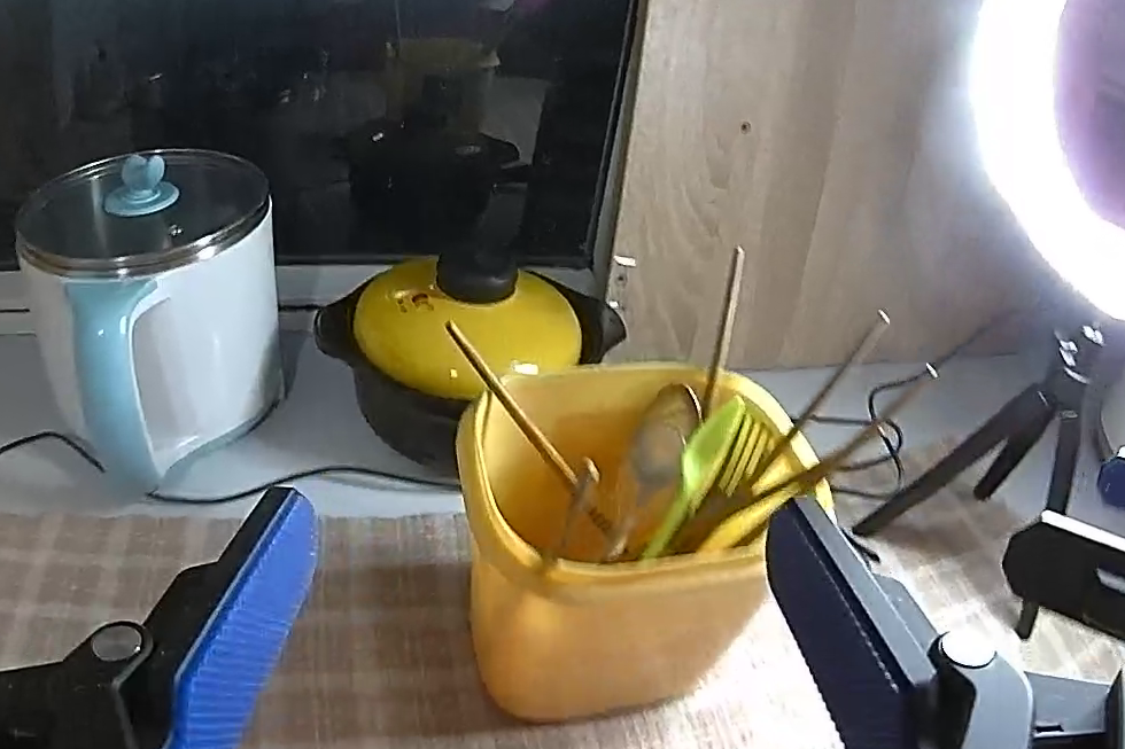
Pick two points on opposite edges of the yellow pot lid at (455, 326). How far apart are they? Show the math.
Actual size ≈ 14.4 cm
Endpoints: (354, 326), (580, 326)
Size in pixels = 580 − 354 = 226 px
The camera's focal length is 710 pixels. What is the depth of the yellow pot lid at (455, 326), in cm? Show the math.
Depth = focal length × actual size / size in pixels = 710 × 14.4 / 226 = 45.2 cm
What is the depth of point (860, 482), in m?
0.485
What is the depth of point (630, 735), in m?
0.304
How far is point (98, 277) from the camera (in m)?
0.321
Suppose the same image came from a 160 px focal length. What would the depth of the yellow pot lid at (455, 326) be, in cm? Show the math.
Depth = focal length × actual size / size in pixels = 160 × 14.4 / 226 = 10.2 cm
